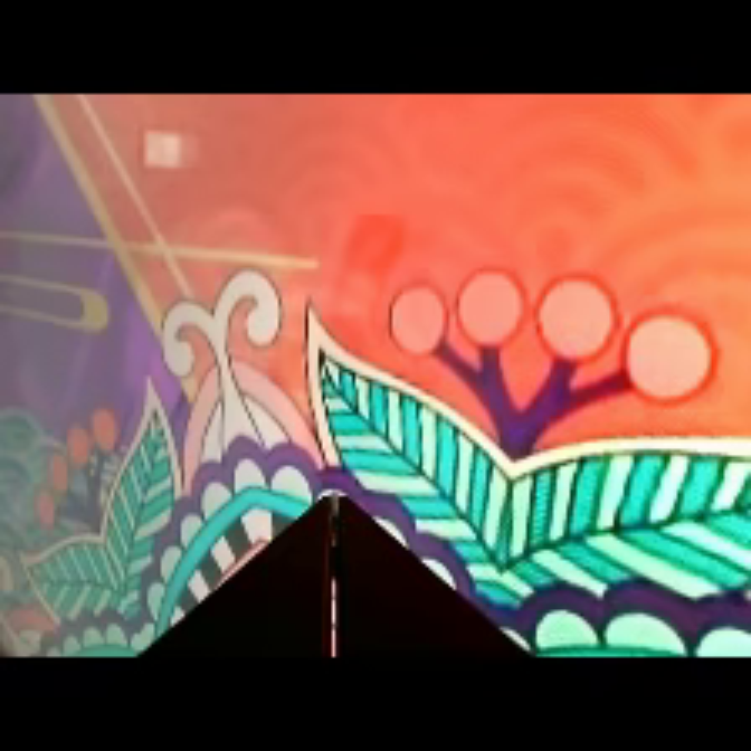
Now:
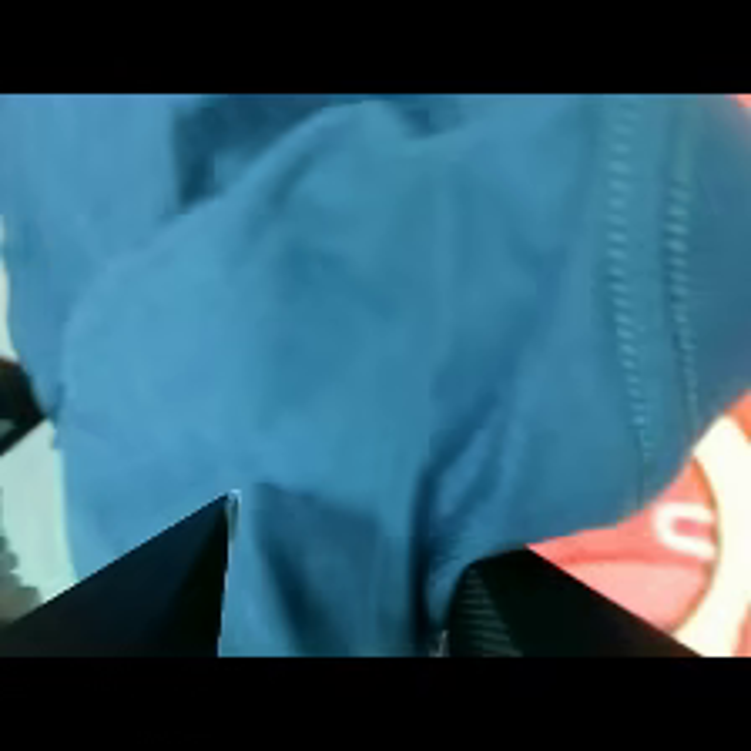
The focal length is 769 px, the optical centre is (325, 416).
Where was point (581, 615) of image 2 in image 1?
on the gripper
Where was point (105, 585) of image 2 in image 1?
on the gripper
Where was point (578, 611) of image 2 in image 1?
on the gripper
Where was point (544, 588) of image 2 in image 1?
on the gripper
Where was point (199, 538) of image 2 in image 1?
on the gripper
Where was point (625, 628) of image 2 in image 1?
on the gripper
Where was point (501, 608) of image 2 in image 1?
on the gripper
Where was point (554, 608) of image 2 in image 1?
on the gripper
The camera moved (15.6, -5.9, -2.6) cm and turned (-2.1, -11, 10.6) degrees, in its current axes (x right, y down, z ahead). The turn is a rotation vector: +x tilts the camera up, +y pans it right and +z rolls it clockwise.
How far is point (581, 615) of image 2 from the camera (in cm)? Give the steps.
Same point in image 1: it moves with the camera, so can't triangulate
Depth by eye ~ 13.3 cm
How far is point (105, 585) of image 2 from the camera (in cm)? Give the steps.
Same point in image 1: it moves with the camera, so can't triangulate
Depth by eye ~ 14.3 cm
